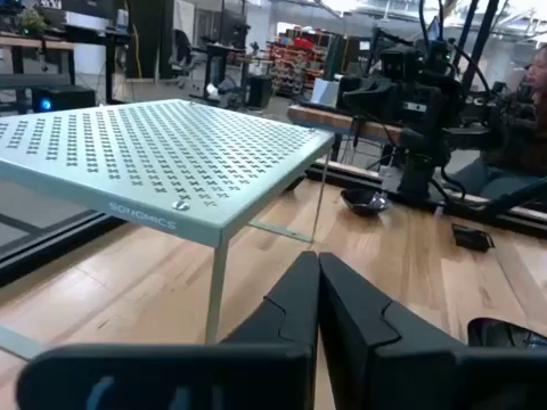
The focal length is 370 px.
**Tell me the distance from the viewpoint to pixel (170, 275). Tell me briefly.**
The camera is separated from pixel (170, 275) by 38.9cm.

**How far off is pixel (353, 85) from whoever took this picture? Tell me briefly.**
Looking through the camera, pixel (353, 85) is about 61.3cm away.

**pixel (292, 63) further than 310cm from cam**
yes

